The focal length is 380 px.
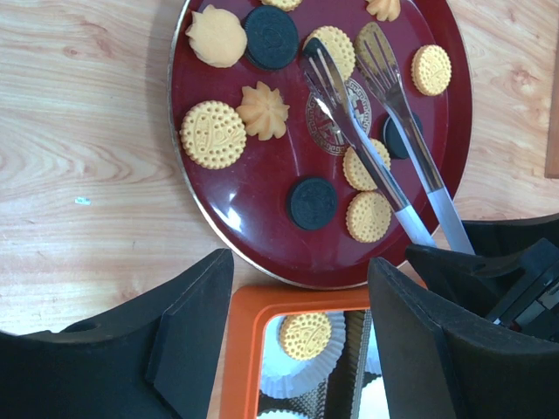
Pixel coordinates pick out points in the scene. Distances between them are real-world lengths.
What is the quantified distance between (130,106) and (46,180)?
0.235ft

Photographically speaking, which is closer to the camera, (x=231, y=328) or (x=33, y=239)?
(x=33, y=239)

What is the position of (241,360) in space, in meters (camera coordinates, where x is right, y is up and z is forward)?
(-0.028, -0.111, 0.276)

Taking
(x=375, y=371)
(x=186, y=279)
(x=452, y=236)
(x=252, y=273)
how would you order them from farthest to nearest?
(x=375, y=371)
(x=252, y=273)
(x=452, y=236)
(x=186, y=279)

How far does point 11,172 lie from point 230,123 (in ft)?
0.460

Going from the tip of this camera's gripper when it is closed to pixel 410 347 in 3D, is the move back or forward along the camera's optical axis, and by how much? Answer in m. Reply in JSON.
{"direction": "back", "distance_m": 0.061}

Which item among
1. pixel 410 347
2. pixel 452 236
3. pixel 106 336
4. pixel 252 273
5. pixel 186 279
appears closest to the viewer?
pixel 106 336

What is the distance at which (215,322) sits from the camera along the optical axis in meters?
0.124

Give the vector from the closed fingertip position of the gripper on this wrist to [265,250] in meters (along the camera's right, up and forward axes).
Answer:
(-0.019, -0.015, 0.167)

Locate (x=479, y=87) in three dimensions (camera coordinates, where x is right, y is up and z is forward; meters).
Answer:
(0.228, 0.139, 0.415)

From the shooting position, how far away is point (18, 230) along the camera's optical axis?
9.58 inches

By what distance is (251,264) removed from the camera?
28.7 cm

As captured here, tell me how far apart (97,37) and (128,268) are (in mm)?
156

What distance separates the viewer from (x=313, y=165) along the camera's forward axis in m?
0.327

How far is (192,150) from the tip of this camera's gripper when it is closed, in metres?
0.151

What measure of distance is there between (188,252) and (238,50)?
15.4 centimetres

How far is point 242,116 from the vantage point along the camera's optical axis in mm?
287

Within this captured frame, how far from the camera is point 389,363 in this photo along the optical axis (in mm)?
108

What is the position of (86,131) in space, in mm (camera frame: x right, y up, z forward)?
(-126, 51, 253)

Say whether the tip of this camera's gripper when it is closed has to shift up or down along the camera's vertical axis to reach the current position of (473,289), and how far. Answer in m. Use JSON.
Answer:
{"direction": "down", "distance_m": 0.030}

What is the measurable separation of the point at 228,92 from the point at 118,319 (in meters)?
0.235

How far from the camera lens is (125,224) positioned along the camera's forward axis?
270 mm

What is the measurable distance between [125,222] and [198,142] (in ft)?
0.249

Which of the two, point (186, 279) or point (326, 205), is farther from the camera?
point (326, 205)

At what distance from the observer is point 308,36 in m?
0.307

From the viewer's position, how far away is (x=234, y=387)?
283 millimetres

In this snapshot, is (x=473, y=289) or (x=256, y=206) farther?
(x=256, y=206)
